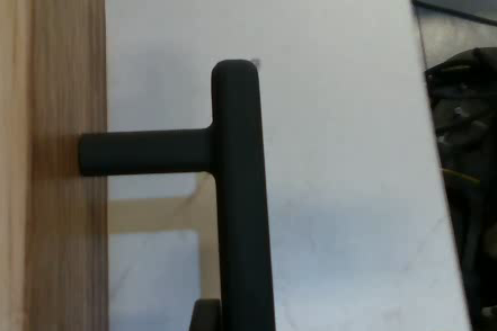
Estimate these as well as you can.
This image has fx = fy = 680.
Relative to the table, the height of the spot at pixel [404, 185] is 0.0 centimeters.
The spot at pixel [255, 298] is 9.3 centimeters above the table.
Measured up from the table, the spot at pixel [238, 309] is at 9.4 centimeters.
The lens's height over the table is 26.1 centimeters.
